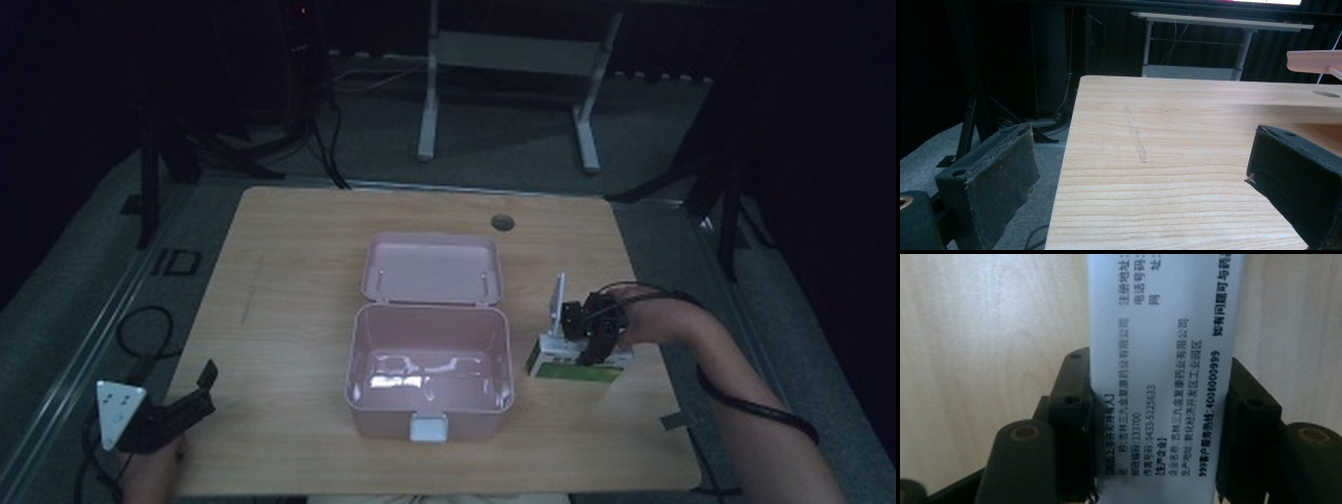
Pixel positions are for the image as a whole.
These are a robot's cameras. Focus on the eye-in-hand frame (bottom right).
So how far away from us is the point at [1265, 292] in this picture (millimetres)? Roughly is fine. 159 millimeters
So how far away from us is the point at [988, 276] in this picture (millimetres)? Roughly is fine. 153 millimeters
So how far away from us is the point at [923, 295] in this picture (millimetres)? Roughly is fine. 156 millimeters
So how far away from us is the point at [1254, 298] in this picture (millimetres)? Roughly is fine. 160 millimeters
So how far away from us is the point at [1264, 272] in this picture (millimetres)? Roughly is fine. 155 millimeters
So how far away from us is the point at [936, 367] in this picture (millimetres)? Roughly is fine. 171 millimeters
depth of the point at [1066, 290]
Measure in millimetres. Roughly is fine. 157 millimeters
Judging from the image, how far is the point at [923, 295] from the point at [1264, 272] (millimetres)? Roughly is fine. 152 millimeters
